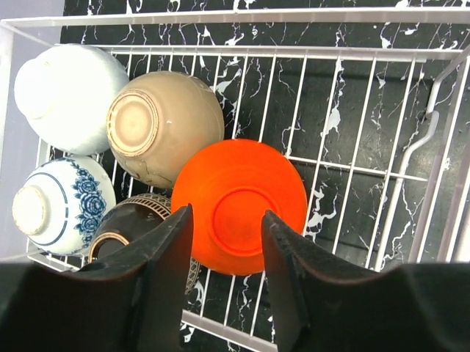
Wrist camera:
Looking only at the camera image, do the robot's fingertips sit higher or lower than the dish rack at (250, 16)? The robot's fingertips are lower in the camera image.
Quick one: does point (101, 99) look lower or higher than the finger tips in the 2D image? Point (101, 99) is higher in the 2D image.
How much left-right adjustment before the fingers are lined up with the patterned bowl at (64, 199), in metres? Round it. Approximately 0.16 m left.
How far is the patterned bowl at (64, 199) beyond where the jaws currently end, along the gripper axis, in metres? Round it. About 0.08 m along the axis.
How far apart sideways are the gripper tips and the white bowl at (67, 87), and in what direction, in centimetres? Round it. Around 15 cm left.
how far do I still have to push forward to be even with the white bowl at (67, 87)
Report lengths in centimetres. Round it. About 15 cm.
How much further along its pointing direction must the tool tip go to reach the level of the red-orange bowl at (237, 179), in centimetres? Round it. The red-orange bowl at (237, 179): 4 cm.
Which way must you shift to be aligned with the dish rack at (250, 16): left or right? Right, as far as I can tell.
